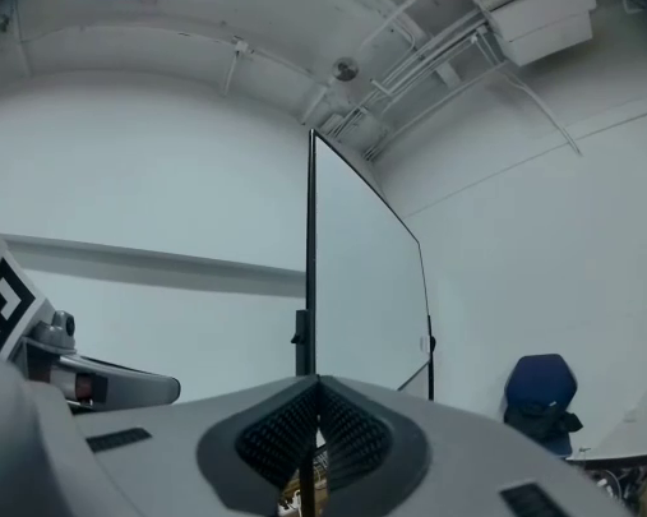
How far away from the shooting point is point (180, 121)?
3.397ft

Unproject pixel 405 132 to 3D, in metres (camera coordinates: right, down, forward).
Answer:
(0.956, -1.517, 2.012)

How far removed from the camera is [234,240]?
107.1 centimetres

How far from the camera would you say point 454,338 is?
1.301 metres

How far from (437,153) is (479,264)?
1174 mm

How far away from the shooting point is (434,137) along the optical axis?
1.708m

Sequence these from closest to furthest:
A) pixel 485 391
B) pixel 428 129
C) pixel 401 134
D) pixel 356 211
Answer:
pixel 356 211, pixel 485 391, pixel 428 129, pixel 401 134

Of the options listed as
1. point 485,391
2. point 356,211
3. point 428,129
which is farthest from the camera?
point 428,129

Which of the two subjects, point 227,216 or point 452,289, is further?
point 452,289

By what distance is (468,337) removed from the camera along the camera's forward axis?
121.4 centimetres

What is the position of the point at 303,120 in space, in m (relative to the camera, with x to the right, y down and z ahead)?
(-0.205, -1.418, 1.780)

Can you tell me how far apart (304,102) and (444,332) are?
8.249 ft

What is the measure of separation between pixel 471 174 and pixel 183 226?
216.1 cm

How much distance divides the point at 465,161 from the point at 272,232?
5.799ft

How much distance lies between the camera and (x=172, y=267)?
91.9cm

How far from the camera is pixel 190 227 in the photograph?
0.935m

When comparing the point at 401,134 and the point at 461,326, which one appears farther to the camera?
the point at 401,134

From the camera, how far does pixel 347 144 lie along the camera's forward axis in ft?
7.084

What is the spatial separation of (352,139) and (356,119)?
27.7cm

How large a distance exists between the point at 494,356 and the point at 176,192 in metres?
2.358

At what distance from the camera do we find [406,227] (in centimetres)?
128.9

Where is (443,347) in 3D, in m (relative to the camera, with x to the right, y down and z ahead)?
(1.015, 0.731, 1.359)

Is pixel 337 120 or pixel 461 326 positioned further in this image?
pixel 337 120
